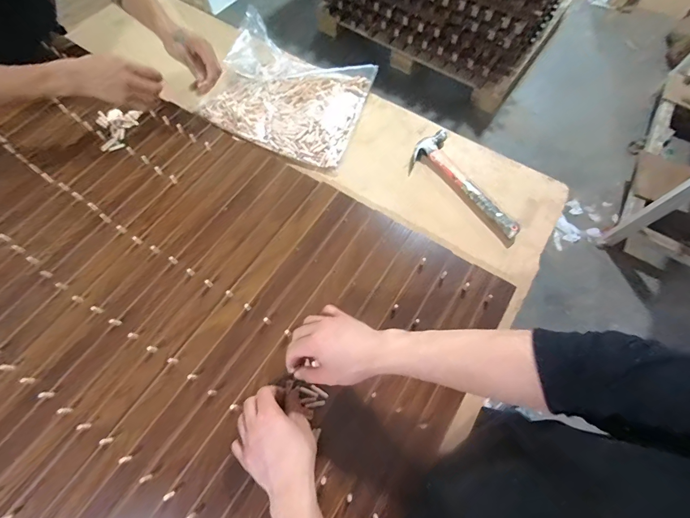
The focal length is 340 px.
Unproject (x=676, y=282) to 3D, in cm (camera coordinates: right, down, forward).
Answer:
(146.9, 10.2, 148.4)

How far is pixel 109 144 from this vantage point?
0.667 m

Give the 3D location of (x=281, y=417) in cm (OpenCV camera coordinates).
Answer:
(-7.8, 19.6, 41.3)

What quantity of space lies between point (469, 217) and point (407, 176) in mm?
147

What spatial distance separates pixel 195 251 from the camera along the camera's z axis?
22.96 inches

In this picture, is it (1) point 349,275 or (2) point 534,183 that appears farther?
(2) point 534,183

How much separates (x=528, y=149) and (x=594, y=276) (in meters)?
0.778

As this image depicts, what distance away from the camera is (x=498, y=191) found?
650 millimetres

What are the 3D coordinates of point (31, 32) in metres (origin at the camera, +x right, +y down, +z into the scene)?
(-0.698, -0.503, 0.746)

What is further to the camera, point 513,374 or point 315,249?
point 315,249

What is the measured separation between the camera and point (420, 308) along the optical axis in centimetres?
55.0

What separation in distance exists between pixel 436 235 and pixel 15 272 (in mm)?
778

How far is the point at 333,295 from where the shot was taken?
0.549 m

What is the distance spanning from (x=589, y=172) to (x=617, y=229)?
1.485 feet

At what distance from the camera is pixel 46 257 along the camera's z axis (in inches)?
22.72

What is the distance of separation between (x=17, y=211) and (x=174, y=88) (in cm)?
40.4

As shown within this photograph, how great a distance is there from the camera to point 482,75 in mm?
1677

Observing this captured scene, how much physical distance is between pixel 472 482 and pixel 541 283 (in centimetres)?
142.3

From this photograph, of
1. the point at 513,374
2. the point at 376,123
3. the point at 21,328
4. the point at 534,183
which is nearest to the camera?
the point at 513,374

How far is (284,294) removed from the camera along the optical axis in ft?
1.804

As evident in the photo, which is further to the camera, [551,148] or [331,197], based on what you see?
[551,148]

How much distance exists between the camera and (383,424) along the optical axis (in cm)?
48.2

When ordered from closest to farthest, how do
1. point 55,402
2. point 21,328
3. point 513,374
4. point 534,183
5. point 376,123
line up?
point 513,374 < point 55,402 < point 21,328 < point 534,183 < point 376,123
